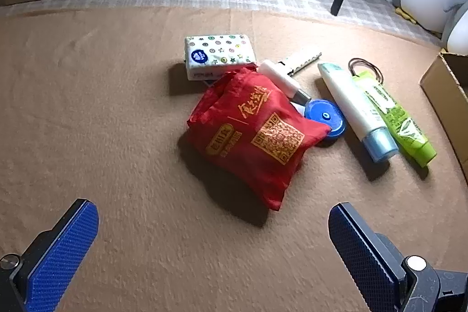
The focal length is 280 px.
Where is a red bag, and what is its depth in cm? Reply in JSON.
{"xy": [244, 124], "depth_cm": 24.1}
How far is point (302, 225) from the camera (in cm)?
23.6
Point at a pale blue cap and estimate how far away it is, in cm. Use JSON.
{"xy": [378, 143], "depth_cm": 25.8}
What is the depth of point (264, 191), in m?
0.230
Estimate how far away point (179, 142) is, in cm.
28.0
